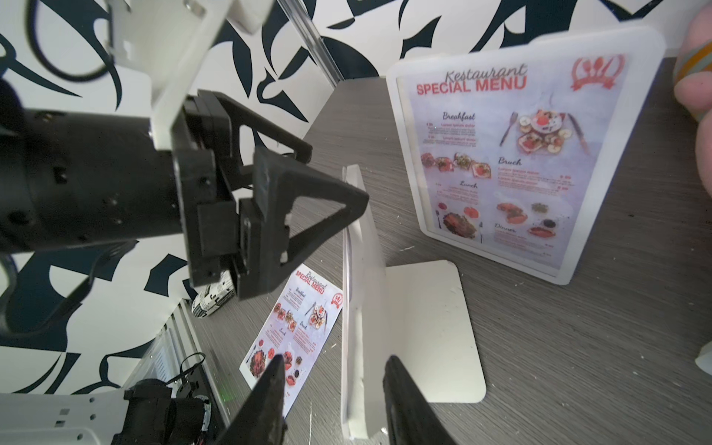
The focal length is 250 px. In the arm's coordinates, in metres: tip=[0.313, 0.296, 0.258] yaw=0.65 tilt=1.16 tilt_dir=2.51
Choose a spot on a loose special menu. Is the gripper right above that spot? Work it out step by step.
Loose special menu: pixel (297, 335)
Spot straight below the gripper: (469, 396)
Gap right in the image ≈ -0.248 m
Gap up in the image ≈ 0.085 m
Image right, in the arm's axes = (cos(yaw), sin(yaw)) = (cos(0.65), sin(0.65)) = (0.796, 0.605)
Image up, in the arm's axes = (-sin(yaw), cos(yaw)) = (-0.605, 0.796)
Move = gap right × image right + gap up × image up = -0.248 × (0.796, 0.605) + 0.085 × (-0.605, 0.796) = (-0.249, -0.082) m
Goal = tip + move = (0.313, 0.296) + (-0.249, -0.082) = (0.064, 0.214) m
Distance to move = √((-0.249)² + (-0.082)²) = 0.262 m
Lined up (within 0.02 m)? 0.262 ≥ 0.02, so no
